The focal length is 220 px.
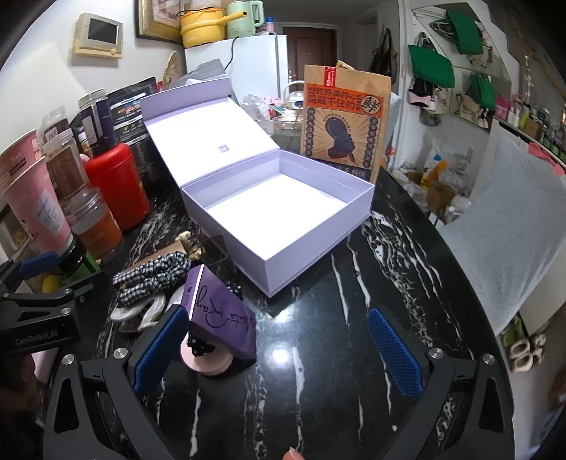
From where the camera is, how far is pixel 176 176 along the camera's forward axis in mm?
330

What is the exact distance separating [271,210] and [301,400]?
283 mm

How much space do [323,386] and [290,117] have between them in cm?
56.6

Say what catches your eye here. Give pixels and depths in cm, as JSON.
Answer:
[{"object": "small purple box", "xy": [223, 318], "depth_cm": 16.0}, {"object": "pink disc", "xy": [207, 361], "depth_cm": 16.8}, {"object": "brown paper bag", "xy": [345, 124], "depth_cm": 33.5}, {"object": "gingham scrunchie", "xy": [156, 272], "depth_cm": 20.1}, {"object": "open lavender gift box", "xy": [311, 255], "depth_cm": 25.9}]

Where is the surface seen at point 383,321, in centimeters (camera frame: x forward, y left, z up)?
(9.1, -5.0, -3.8)

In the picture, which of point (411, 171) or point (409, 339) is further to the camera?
point (411, 171)

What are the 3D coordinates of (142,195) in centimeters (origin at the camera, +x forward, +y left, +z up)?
(35.3, 26.1, 8.9)

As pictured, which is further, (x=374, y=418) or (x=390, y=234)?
(x=390, y=234)

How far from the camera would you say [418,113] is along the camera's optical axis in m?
1.450

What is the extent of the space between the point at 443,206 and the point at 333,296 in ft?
5.578

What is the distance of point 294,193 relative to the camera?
15.54 inches

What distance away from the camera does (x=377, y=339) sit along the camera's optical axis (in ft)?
0.317

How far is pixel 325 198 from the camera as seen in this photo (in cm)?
37.8

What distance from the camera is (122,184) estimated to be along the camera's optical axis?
0.980ft

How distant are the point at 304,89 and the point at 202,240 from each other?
0.308 metres

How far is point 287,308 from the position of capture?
0.757 feet

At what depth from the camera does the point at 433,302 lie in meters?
0.216
